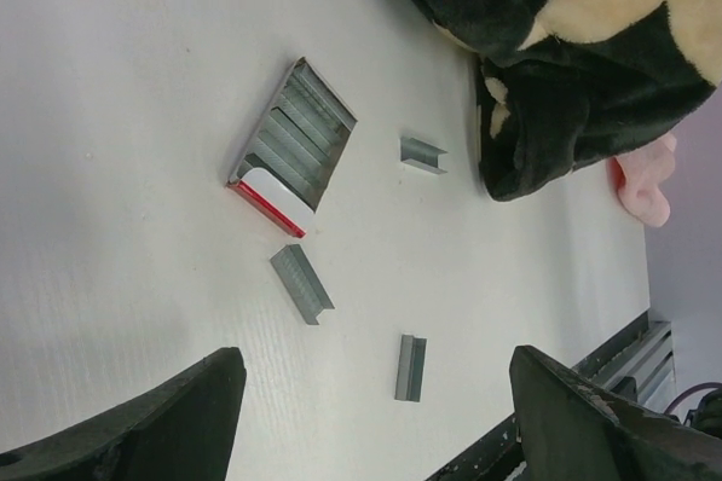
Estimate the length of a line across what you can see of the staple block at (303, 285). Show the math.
True size ≈ 3.4 cm
Endpoints: (282, 249), (320, 313)
Apparent size = √((320 - 282)² + (313 - 249)²) = 74 px
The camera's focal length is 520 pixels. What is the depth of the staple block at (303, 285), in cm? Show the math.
Depth = focal length · true size / apparent size = 520 · 3.4 / 74 = 23.9 cm
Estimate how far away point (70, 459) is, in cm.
7.2
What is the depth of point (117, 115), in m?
0.179
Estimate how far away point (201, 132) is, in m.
0.202
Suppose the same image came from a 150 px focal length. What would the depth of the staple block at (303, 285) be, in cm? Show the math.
Depth = focal length · true size / apparent size = 150 · 3.4 / 74 = 6.9 cm
